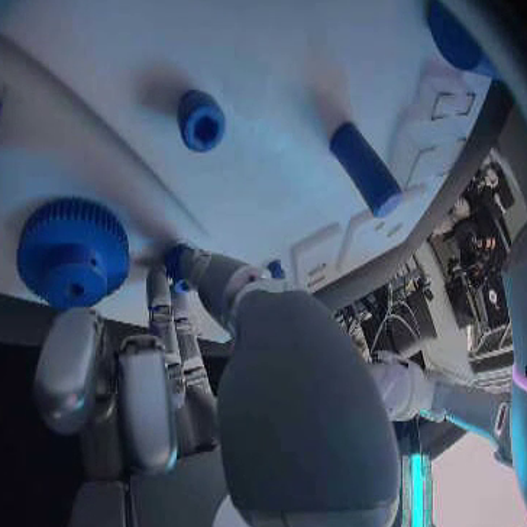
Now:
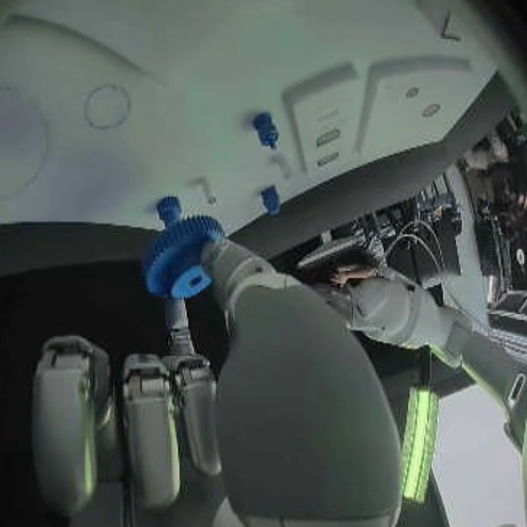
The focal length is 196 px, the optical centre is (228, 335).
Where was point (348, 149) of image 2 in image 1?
[331, 270]
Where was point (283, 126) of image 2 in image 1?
[286, 266]
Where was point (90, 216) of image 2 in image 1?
[134, 323]
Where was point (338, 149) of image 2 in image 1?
[324, 274]
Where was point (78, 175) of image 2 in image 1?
[139, 294]
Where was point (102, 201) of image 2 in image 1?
[147, 314]
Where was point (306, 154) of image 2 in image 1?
[300, 281]
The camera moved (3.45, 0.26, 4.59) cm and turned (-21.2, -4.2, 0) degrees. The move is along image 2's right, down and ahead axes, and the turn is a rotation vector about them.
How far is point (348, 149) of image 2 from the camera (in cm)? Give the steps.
Same point in image 1: (331, 270)
Lens distortion: too large to triangulate
Depth by eye ≈ 15.1 cm
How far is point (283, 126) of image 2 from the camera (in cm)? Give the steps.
Same point in image 1: (286, 266)
Lens distortion: too large to triangulate
Depth by eye ≈ 11.9 cm
